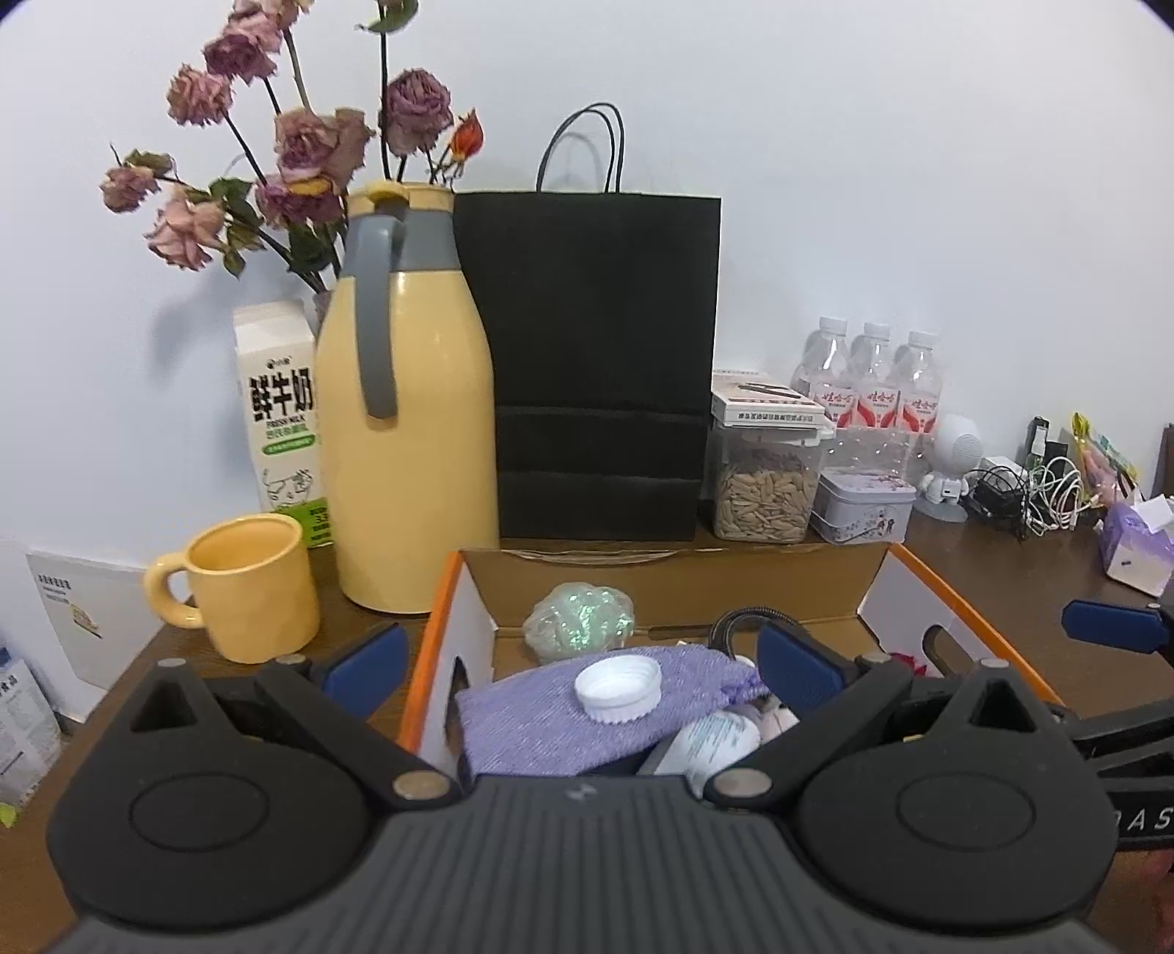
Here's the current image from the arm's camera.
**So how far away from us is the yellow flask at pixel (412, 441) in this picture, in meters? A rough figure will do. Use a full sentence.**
In camera coordinates, the yellow flask at pixel (412, 441) has a depth of 0.35 meters.

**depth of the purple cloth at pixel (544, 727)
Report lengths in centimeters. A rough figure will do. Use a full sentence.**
The purple cloth at pixel (544, 727) is at a depth of 23 centimeters.

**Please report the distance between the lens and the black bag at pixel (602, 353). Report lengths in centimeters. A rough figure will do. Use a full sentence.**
The distance between the lens and the black bag at pixel (602, 353) is 48 centimeters.

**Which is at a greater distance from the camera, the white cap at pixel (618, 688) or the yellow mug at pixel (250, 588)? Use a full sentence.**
Measured from the camera, the farther of the white cap at pixel (618, 688) and the yellow mug at pixel (250, 588) is the yellow mug.

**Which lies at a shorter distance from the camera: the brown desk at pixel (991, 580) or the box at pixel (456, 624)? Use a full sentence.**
Between the box at pixel (456, 624) and the brown desk at pixel (991, 580), the nearer to the camera turns out to be the box.

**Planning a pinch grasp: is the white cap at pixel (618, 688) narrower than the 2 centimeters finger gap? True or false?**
false

